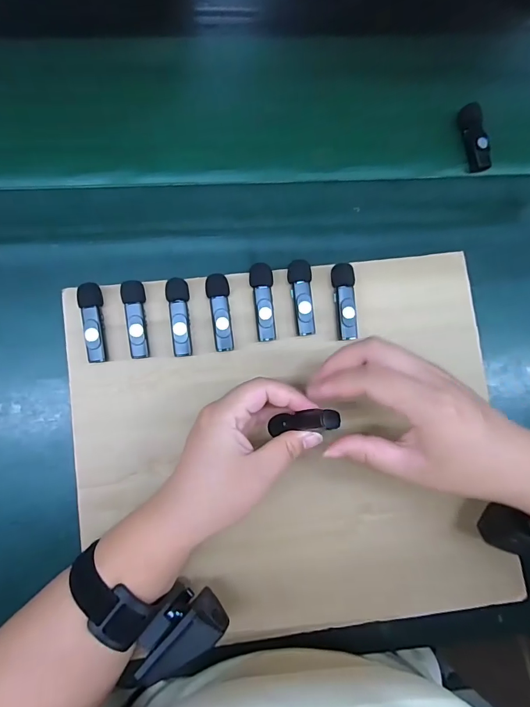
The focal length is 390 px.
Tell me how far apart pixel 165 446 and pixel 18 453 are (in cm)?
11.9

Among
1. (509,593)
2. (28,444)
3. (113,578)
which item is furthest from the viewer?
(509,593)

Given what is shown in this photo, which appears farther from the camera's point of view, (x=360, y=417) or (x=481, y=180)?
(x=481, y=180)

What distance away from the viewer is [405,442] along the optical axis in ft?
0.867

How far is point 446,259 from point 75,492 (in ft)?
1.232

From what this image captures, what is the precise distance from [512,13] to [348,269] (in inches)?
17.08

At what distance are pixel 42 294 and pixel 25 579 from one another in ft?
0.741

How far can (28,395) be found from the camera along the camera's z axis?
0.304m

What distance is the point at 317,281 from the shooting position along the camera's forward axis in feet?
1.141

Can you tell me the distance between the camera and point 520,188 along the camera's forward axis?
405mm

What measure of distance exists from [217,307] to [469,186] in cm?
27.0

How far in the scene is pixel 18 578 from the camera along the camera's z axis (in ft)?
0.920

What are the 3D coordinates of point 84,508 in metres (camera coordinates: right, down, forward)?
(-0.147, 0.124, 0.299)

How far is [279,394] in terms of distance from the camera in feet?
0.898

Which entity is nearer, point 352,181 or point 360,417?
point 360,417

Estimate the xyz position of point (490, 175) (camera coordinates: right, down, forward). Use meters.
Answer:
(0.208, -0.168, 0.403)

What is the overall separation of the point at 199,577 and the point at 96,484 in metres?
0.112

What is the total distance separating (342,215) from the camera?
36.8cm

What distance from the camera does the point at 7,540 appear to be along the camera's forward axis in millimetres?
283

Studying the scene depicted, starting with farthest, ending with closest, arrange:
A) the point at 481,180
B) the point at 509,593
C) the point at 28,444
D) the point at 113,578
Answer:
the point at 481,180, the point at 509,593, the point at 28,444, the point at 113,578

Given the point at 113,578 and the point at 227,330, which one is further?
the point at 227,330

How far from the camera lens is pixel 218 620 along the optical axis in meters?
0.268

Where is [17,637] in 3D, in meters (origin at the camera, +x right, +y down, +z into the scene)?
(-0.166, 0.189, 0.242)
